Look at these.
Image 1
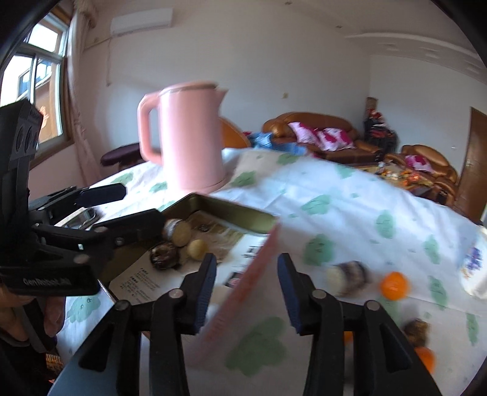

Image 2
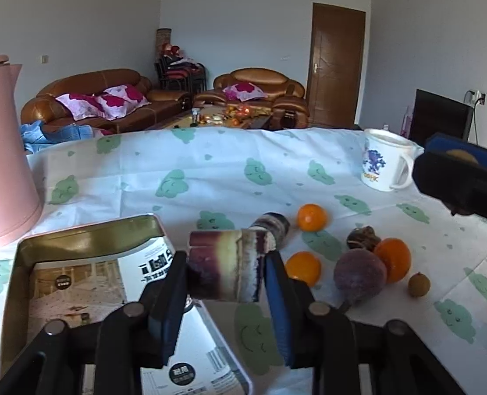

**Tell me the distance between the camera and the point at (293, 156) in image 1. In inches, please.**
16.4

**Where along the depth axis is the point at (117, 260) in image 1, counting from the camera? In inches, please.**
7.4

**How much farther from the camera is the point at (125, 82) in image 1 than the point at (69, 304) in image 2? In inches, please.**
52.8

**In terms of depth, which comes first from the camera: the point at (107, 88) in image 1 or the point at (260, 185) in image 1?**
point at (260, 185) in image 1

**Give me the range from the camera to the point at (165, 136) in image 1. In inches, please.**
13.2

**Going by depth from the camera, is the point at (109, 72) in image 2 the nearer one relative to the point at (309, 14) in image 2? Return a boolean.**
True

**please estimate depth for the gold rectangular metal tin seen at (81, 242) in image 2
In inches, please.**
9.1

